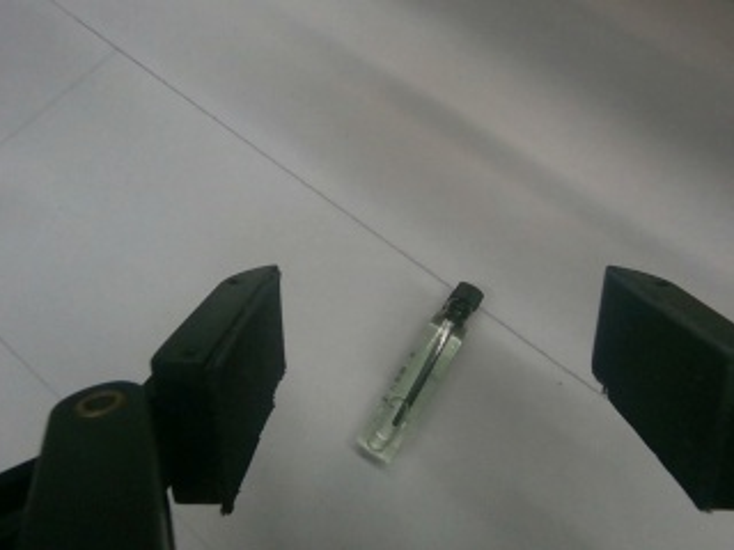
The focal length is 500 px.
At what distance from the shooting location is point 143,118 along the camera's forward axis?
174 millimetres

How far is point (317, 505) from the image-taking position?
0.422ft

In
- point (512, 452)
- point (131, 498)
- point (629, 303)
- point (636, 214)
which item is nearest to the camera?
point (131, 498)

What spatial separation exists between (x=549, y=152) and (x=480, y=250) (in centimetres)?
4.2

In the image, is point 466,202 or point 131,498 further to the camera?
point 466,202

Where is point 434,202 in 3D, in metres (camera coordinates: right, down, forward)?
(0.021, -0.023, 0.156)

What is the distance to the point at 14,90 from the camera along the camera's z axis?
0.594 feet

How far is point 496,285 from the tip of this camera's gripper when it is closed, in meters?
0.040

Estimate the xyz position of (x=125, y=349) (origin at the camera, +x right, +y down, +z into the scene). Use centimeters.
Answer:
(-6.9, 2.1, 14.6)

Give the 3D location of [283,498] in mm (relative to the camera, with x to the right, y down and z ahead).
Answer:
(-21, 58, 130)

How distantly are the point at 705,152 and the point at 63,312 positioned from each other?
0.674ft

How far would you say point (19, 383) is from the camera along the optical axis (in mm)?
144

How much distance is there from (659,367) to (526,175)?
9.4 centimetres

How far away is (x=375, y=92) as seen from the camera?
0.172 m

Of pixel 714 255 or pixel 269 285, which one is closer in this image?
pixel 269 285

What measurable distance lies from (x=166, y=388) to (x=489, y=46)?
16.1 cm

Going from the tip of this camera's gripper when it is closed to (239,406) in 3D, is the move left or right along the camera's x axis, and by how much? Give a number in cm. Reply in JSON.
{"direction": "left", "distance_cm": 3.4}

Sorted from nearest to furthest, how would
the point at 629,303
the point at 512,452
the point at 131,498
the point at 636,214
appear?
1. the point at 131,498
2. the point at 629,303
3. the point at 512,452
4. the point at 636,214

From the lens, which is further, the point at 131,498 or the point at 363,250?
the point at 363,250

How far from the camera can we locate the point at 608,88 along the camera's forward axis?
0.545 feet

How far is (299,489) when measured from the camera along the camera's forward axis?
0.428 feet

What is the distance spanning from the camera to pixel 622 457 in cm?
12.6

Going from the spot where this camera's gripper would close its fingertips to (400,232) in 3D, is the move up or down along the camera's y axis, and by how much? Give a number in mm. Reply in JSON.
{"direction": "up", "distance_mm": 19}

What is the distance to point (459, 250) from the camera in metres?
0.150

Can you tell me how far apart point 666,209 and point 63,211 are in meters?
0.190

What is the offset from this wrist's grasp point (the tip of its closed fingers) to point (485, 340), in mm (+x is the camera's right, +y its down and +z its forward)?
(19, 12, 28)

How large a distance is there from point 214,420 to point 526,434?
0.300 ft
